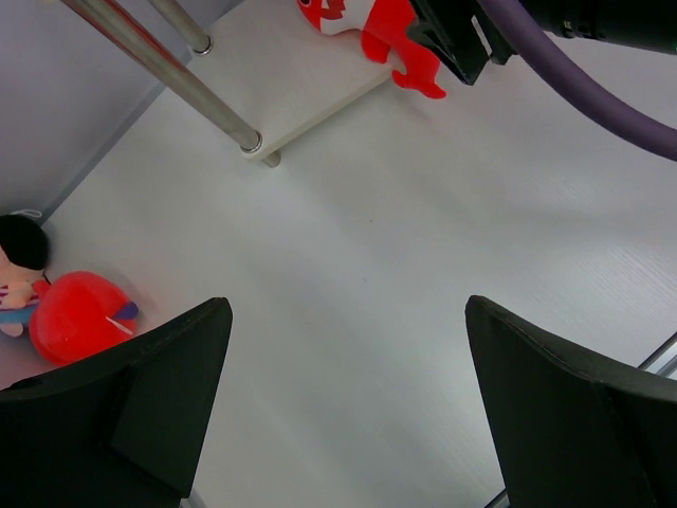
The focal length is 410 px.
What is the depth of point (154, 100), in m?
0.628
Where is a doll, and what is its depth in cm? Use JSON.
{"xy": [24, 243], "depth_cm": 58.5}
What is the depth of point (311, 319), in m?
0.526
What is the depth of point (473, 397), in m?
0.468
